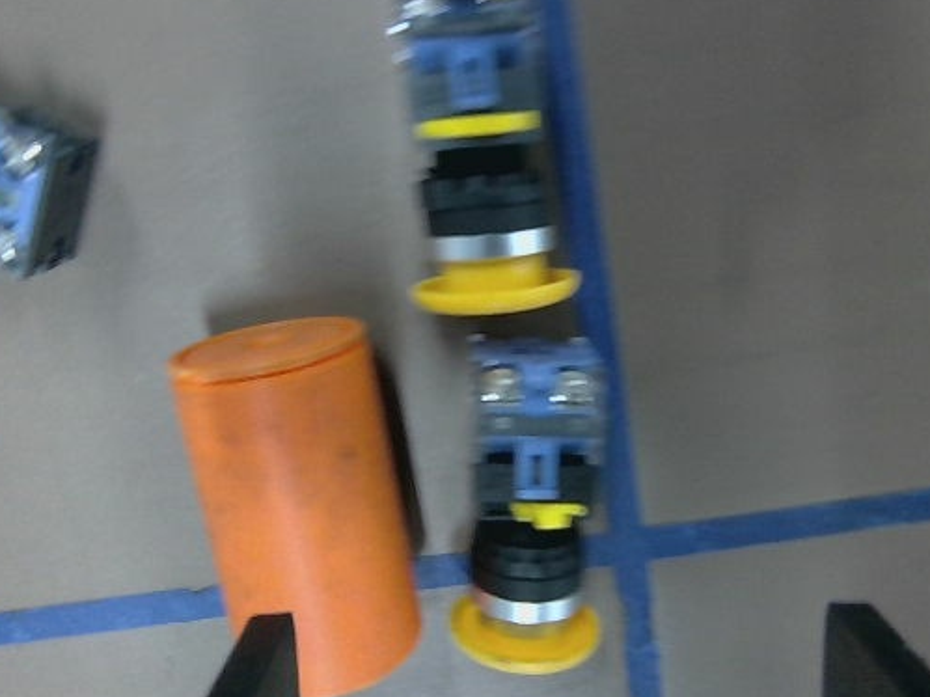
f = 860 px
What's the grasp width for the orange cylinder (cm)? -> In reality, the orange cylinder is 4.4 cm wide.
